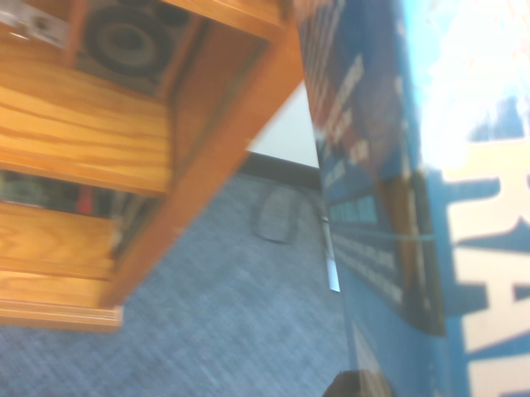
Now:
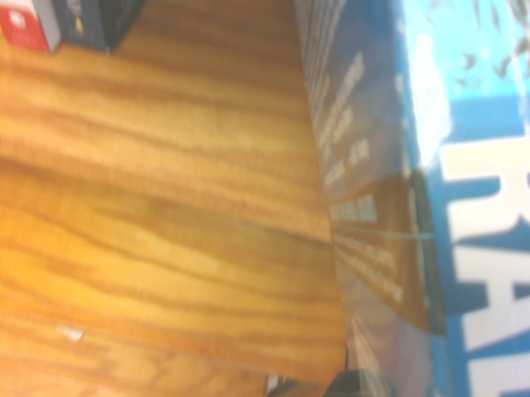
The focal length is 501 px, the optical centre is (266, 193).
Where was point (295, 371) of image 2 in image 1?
[129, 182]
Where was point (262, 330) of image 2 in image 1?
[100, 155]
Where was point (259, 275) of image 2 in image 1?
[94, 117]
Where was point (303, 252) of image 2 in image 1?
[129, 102]
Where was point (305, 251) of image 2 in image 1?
[131, 101]
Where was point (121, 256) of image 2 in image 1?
out of view
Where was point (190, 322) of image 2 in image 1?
[38, 148]
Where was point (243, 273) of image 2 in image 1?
[80, 115]
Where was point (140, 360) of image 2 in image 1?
out of view
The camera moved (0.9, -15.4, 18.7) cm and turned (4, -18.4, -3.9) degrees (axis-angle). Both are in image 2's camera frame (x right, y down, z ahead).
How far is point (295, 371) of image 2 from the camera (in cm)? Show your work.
Same point in image 1: (129, 182)
Lens distortion: small
Corrected for the turn = (129, 182) rotated by (-4, 18.4, 3.9) degrees = (293, 213)
Shift in y = 213 - 371 = -158 px
Pixels from centre = 213 - 193 = 20 px
Depth = (focal length * move down - pixels from centre * move ahead) / shift = (501 * (-15.4) - 20 * 18.7) / (-158) = (-7715.4 - 374) / (-158) = -8089.4 / (-158) = 51.2 cm
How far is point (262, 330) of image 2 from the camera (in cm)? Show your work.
Same point in image 1: (100, 155)
Lens distortion: small
Corrected for the turn = (100, 155) rotated by (-4, 18.4, 3.9) degrees = (268, 186)
Shift in y = 186 - 330 = -144 px
Pixels from centre = 186 - 193 = -7 px
Depth = (focal length * move down - pixels from centre * move ahead) / shift = (501 * (-15.4) - (-7) * 18.7) / (-144) = (-7715.4 - (-130.9)) / (-144) = -7584.5 / (-144) = 52.7 cm
